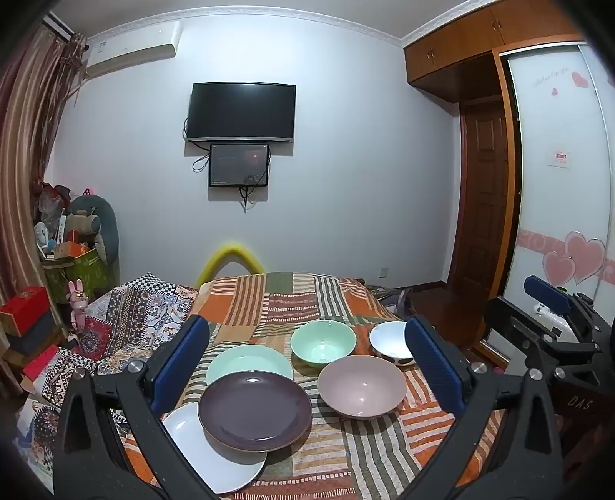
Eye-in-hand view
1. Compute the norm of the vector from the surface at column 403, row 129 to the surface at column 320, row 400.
Approx. 2.09 metres
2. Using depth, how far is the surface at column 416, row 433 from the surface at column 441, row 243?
Approx. 2.31 metres
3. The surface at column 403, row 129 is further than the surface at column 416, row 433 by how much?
Approx. 1.49 metres
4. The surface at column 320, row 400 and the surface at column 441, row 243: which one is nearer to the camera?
The surface at column 320, row 400
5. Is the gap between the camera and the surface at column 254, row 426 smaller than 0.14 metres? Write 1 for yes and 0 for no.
0
